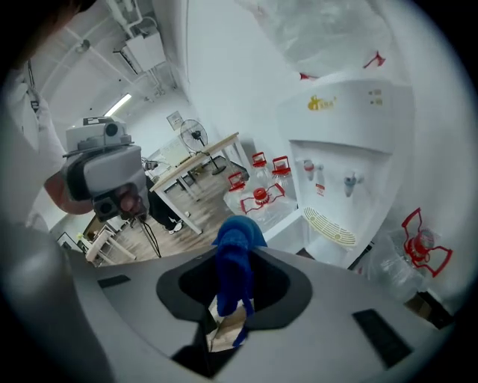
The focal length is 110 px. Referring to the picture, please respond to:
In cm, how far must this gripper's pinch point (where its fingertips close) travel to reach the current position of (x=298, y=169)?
32.8

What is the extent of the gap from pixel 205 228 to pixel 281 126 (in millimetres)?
1416

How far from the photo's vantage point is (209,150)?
39.81 inches

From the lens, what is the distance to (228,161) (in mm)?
2106

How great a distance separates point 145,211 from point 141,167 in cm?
5.4

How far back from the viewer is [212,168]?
339.2cm

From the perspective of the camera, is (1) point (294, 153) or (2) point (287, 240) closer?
(1) point (294, 153)

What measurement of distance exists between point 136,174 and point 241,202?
1.779 ft

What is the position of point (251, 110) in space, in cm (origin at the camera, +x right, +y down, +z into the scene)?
(10.1, -64.5, 82.2)

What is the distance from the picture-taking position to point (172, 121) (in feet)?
10.95

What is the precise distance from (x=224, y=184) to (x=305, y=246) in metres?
1.75

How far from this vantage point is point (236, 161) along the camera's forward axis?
2297mm

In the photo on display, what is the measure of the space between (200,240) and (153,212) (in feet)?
2.86

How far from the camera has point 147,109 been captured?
283.5cm

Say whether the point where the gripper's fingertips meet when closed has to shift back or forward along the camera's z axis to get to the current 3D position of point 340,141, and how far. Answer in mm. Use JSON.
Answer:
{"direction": "forward", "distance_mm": 53}

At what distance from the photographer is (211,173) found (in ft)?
10.30

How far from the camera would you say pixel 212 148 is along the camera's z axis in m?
1.01

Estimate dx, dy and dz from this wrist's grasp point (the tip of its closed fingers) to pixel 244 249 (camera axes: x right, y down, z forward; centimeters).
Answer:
(1.2, -0.4, -2.1)

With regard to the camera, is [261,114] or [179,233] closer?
[261,114]

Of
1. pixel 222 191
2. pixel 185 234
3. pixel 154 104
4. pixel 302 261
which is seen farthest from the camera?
pixel 154 104

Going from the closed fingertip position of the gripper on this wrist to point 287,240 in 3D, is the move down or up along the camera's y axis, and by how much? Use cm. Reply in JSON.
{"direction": "down", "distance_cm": 22.2}

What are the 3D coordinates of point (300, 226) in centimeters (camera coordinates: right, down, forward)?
(31.3, 19.1, 51.9)

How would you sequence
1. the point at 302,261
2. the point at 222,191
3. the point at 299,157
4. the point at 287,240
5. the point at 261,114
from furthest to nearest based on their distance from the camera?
the point at 222,191, the point at 261,114, the point at 287,240, the point at 299,157, the point at 302,261

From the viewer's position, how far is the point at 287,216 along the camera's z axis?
50.8 cm

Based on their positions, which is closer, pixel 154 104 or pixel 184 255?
pixel 184 255

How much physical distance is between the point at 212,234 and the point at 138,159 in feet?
4.27

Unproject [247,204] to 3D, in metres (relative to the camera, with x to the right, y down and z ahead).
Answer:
(0.046, 0.085, 0.600)
